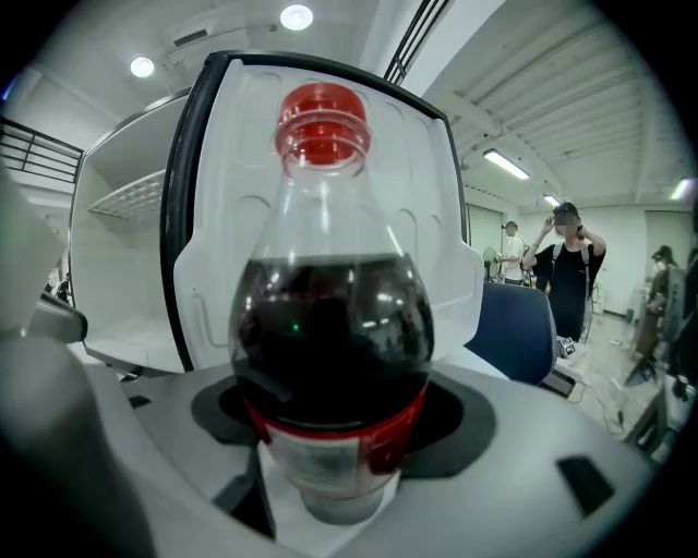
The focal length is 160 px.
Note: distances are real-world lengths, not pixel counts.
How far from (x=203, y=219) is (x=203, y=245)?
22mm

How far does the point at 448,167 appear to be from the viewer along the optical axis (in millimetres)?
212

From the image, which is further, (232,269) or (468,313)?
(468,313)

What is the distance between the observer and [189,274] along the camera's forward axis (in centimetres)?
9.7

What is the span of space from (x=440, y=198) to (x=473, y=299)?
16.2 cm

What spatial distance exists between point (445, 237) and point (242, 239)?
0.271 m

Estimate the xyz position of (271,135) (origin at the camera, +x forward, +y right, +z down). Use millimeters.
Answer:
(128, -72, -145)

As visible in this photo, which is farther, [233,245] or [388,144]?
[388,144]

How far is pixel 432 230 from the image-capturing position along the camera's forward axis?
0.729 ft

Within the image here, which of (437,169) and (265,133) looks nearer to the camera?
(265,133)

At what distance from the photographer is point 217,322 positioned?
113mm

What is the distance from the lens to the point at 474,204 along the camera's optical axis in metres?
3.053

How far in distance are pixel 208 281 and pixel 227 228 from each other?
0.158ft

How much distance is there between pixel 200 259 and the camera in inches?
4.24

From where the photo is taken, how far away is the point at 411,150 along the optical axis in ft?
0.648

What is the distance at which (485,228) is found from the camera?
3.095 metres

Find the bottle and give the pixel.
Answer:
(334, 326)

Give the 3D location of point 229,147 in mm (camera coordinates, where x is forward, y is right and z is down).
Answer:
(111, -104, -122)
